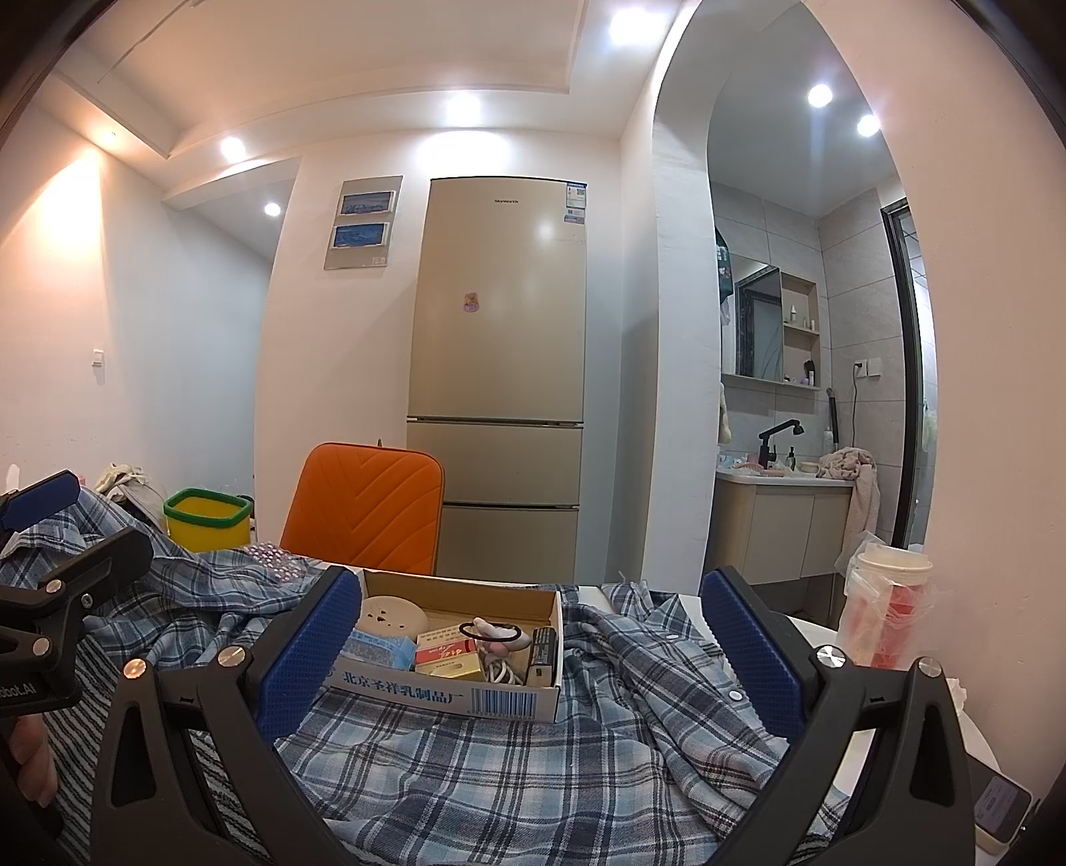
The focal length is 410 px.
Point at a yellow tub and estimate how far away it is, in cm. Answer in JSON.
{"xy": [201, 518], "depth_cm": 41.6}
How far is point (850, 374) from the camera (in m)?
1.599
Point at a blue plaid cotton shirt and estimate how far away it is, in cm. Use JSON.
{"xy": [653, 762], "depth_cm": 20.9}
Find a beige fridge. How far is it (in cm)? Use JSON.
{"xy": [498, 353], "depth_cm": 117.1}
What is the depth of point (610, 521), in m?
1.744
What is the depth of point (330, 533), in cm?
67.4
